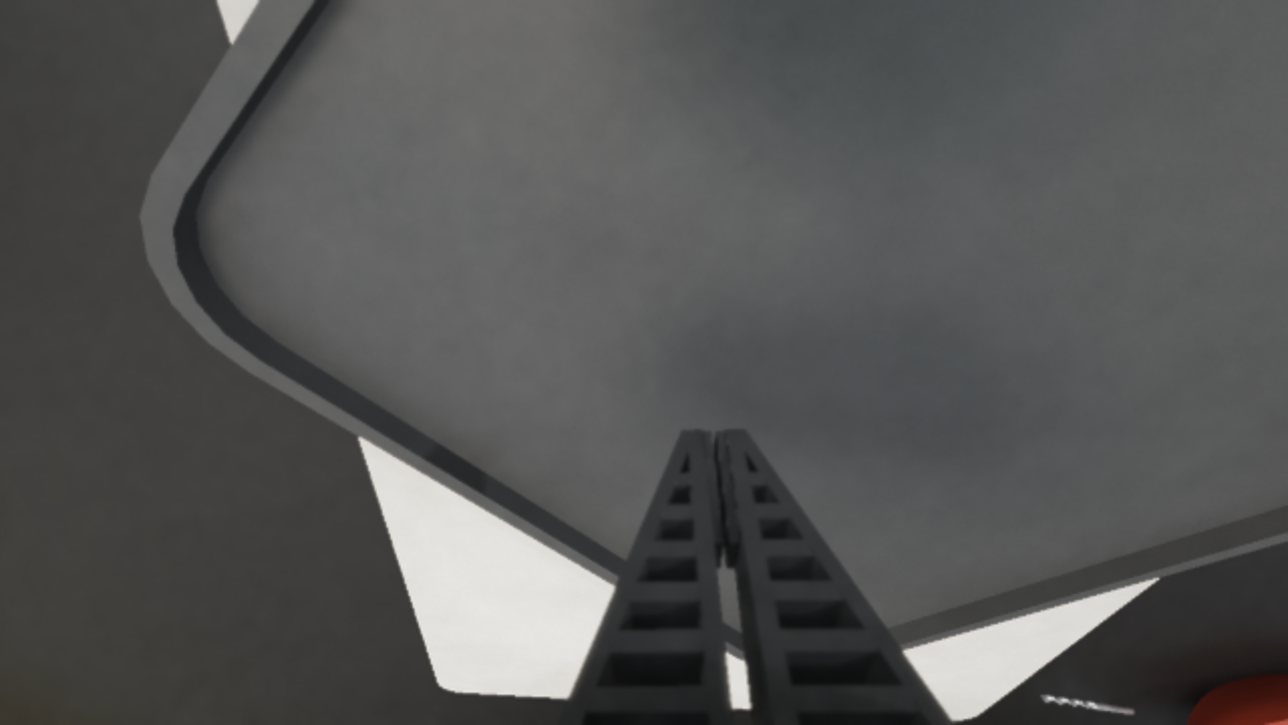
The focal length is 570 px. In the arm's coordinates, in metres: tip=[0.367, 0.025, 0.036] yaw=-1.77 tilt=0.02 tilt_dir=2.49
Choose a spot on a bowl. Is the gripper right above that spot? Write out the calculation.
Bowl: at (1244, 701)
Spot straight below the gripper: (698, 301)
Offset right in the picture ≈ 0.277 m
Offset up in the picture ≈ -0.236 m
Picture right, in the arm's axes = (cos(yaw), sin(yaw)) = (cos(-1.77), sin(-1.77)) = (-0.198, -0.980)
Picture up, in the arm's axes = (-sin(yaw), cos(yaw)) = (0.980, -0.198)
Move = offset right * picture right + offset up * picture up = 0.277 * (-0.198, -0.980) + (-0.236) * (0.980, -0.198) = (-0.286, -0.225) m
New position = tip + move = (0.367, 0.025) + (-0.286, -0.225) = (0.081, -0.200) m
Distance to move = sqrt((-0.286)^2 + (-0.225)^2) = 0.364 m
Lined up (within 0.02 m)? 0.364 >= 0.02, so no
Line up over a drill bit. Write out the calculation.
Drill bit: at (1089, 703)
Spot straight below the gripper: (698, 301)
Offset right in the picture ≈ 0.228 m
Offset up in the picture ≈ -0.277 m
Picture right, in the arm's axes = (cos(yaw), sin(yaw)) = (cos(-1.77), sin(-1.77)) = (-0.198, -0.980)
Picture up, in the arm's axes = (-sin(yaw), cos(yaw)) = (0.980, -0.198)
Move = offset right * picture right + offset up * picture up = 0.228 * (-0.198, -0.980) + (-0.277) * (0.980, -0.198) = (-0.317, -0.169) m
New position = tip + move = (0.367, 0.025) + (-0.317, -0.169) = (0.050, -0.144) m
Distance to move = sqrt((-0.317)^2 + (-0.169)^2) = 0.359 m
Lined up before the move (within 0.02 m)? 0.359 >= 0.02, so no
